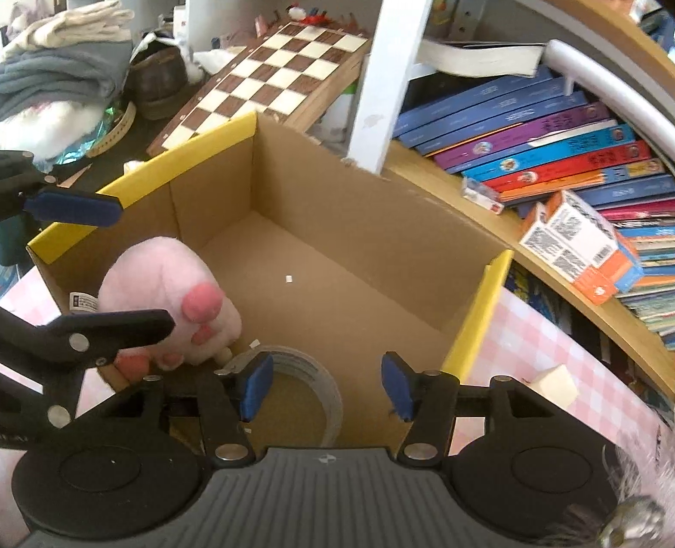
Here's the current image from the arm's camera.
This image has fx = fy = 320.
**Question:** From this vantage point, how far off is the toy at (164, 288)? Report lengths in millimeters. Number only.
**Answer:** 151

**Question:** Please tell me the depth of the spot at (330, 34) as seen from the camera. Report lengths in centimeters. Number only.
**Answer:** 33.0

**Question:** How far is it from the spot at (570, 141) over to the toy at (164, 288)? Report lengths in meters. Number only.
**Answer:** 0.408

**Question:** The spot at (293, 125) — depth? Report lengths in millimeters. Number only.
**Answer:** 309

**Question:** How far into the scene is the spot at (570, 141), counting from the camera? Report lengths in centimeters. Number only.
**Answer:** 27.0

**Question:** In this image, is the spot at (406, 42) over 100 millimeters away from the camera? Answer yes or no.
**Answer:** yes

